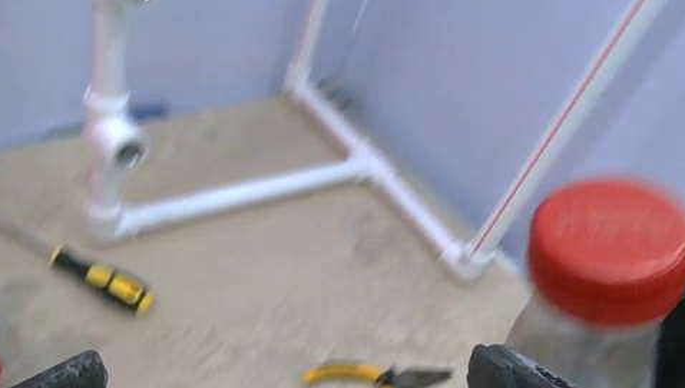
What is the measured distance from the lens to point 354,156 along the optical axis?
2.705 feet

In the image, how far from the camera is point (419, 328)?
665mm

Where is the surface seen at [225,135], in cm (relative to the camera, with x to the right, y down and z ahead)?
(-15.3, -7.5, 81.1)

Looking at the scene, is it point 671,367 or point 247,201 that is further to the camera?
point 247,201

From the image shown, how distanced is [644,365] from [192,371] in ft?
1.459

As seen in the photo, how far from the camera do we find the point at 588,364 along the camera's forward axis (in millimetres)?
160

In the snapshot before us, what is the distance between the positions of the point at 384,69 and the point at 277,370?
1.776ft

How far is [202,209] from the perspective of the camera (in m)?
0.671

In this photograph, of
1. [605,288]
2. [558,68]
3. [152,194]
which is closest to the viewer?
[605,288]

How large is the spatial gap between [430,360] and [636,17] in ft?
1.215

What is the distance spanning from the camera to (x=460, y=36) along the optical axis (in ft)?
2.775

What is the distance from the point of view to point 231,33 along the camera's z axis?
81.6 cm

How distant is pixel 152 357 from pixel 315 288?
193 mm

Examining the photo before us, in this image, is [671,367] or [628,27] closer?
[671,367]

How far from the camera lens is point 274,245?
0.687 meters

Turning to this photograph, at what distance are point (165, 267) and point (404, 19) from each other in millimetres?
510

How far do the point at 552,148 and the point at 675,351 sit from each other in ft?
1.276

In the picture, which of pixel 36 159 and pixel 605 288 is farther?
pixel 36 159

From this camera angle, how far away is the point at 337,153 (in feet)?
2.806

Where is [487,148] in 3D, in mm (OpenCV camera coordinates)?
(198, -61, 854)

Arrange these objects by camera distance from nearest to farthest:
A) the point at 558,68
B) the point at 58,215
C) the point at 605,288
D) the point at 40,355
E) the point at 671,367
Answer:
1. the point at 605,288
2. the point at 671,367
3. the point at 40,355
4. the point at 58,215
5. the point at 558,68

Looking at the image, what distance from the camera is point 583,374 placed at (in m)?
0.161

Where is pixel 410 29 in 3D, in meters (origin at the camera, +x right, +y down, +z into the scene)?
(0.096, -0.232, 0.905)
